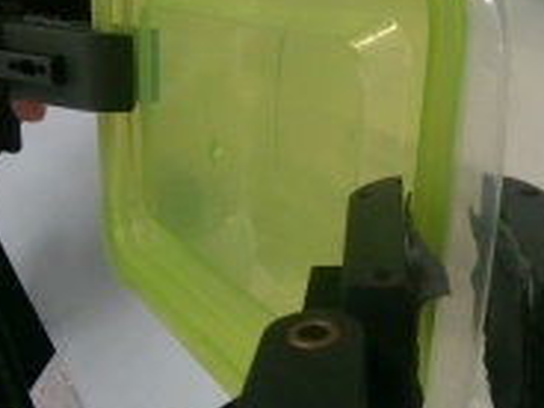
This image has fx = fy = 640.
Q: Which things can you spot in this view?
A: A food container, its lid, black gripper parts
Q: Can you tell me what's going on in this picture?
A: A clear plastic container with a translucent green lid is seen up close, with black gripper parts around it.
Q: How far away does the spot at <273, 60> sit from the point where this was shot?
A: 16.7 cm.
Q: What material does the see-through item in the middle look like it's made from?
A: Translucent plastic
